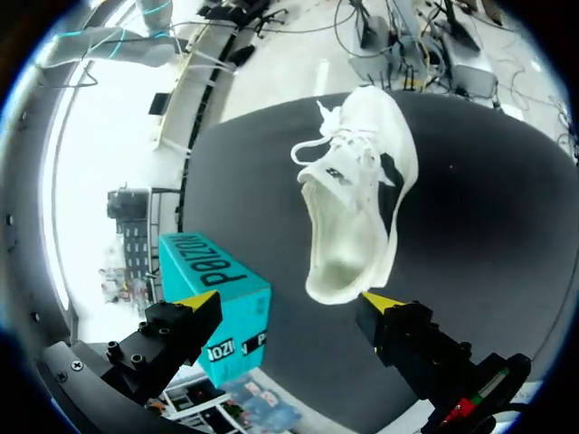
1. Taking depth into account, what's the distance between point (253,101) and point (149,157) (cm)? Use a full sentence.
Measured point to point, point (253,101) and point (149,157) are 176.0 centimeters apart.
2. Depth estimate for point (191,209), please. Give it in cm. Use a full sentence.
Looking through the camera, point (191,209) is about 70.4 centimeters away.
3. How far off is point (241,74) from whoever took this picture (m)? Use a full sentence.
From the viewpoint of this photo, point (241,74) is 1.930 meters away.
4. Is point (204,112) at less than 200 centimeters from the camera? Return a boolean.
false
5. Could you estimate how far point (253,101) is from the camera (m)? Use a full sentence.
The distance between the lens and point (253,101) is 1.709 meters.
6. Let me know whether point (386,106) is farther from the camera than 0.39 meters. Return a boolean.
false
